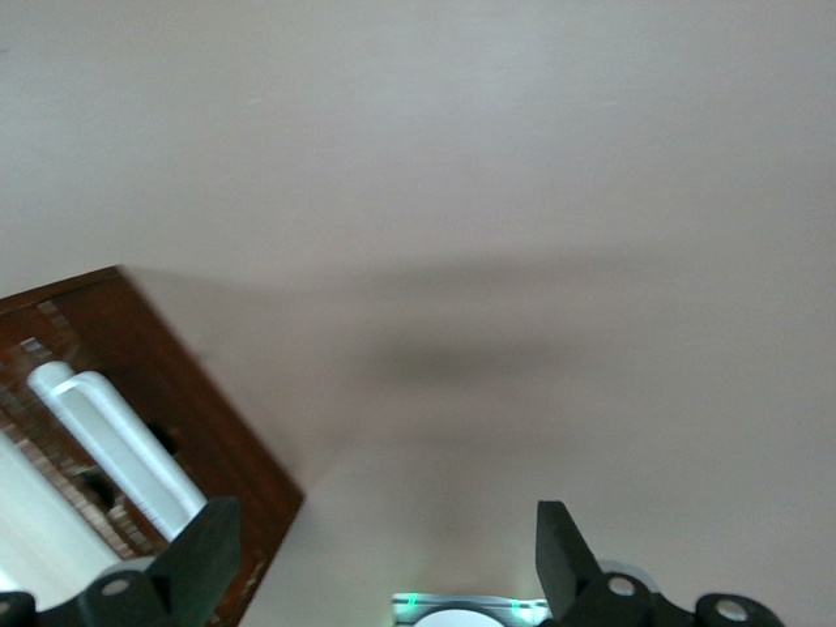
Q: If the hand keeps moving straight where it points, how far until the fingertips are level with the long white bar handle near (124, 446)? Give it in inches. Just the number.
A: 10.5
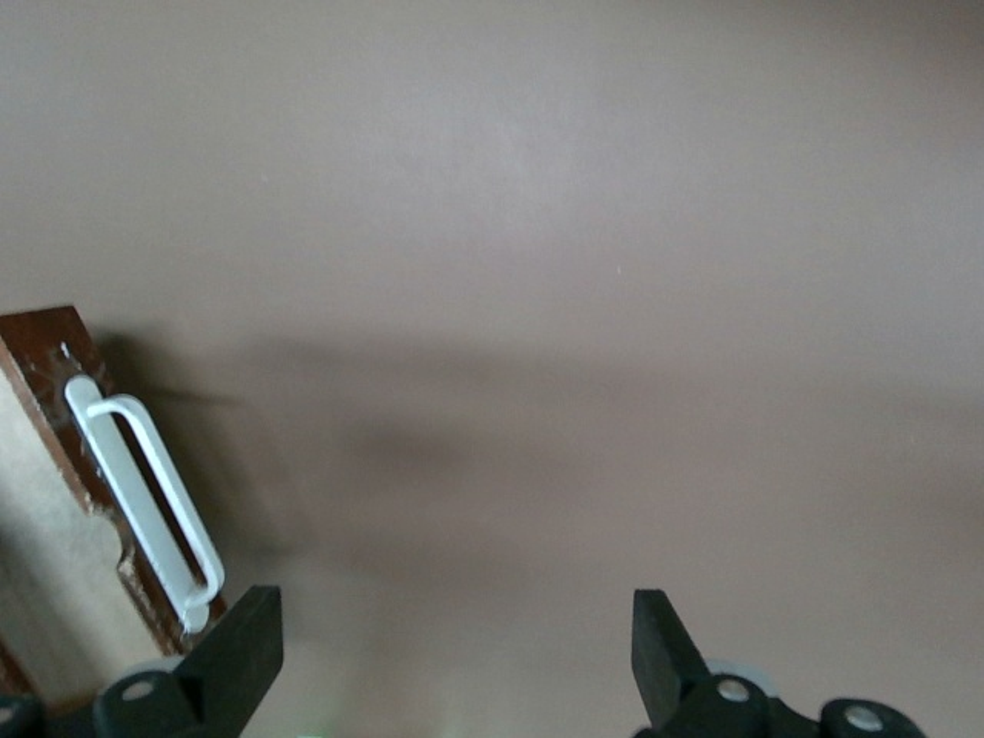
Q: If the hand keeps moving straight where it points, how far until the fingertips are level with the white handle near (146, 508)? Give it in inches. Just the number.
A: 10.3
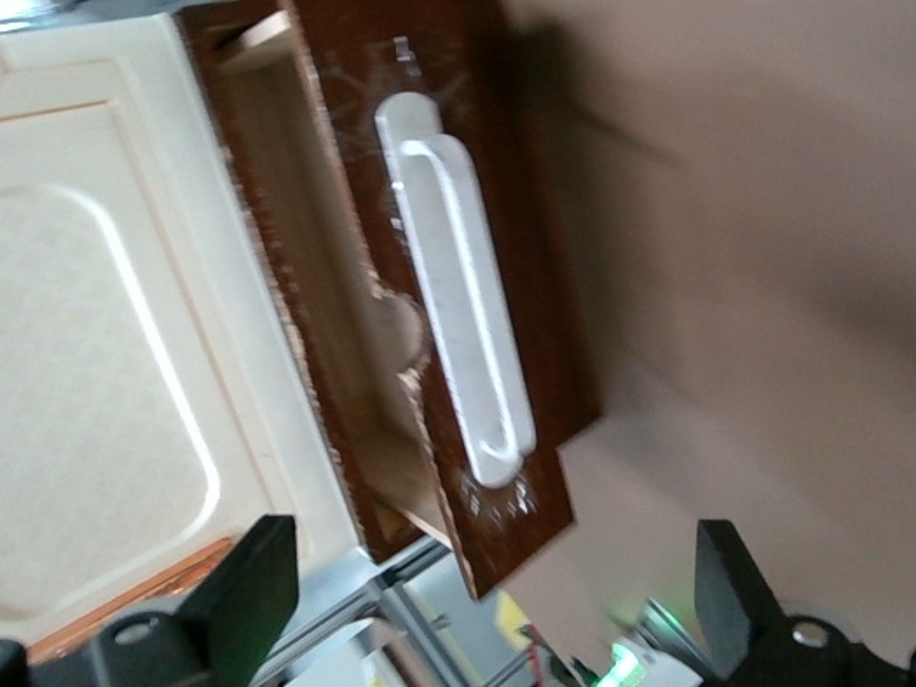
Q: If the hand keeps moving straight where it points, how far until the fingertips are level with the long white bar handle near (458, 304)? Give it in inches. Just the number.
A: 7.1
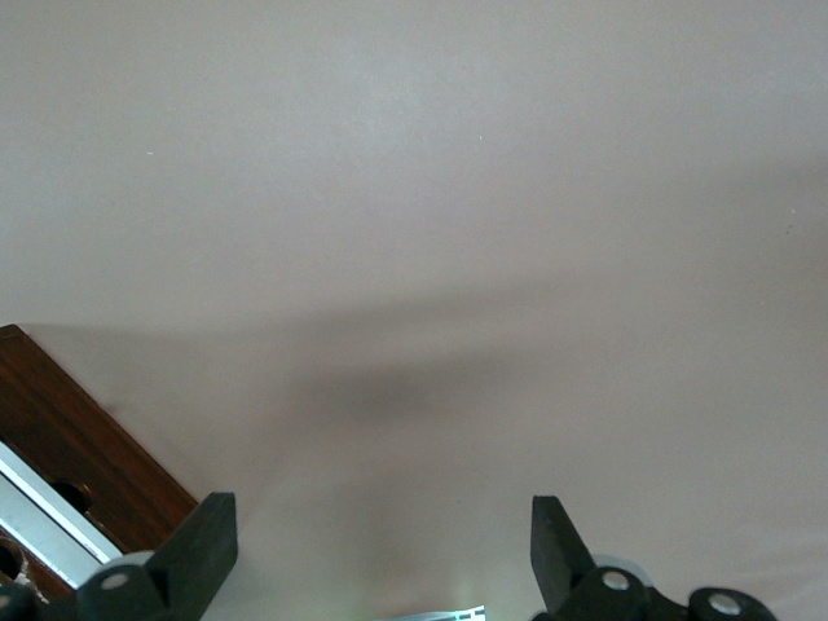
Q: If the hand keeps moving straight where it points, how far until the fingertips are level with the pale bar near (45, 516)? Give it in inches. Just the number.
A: 9.4
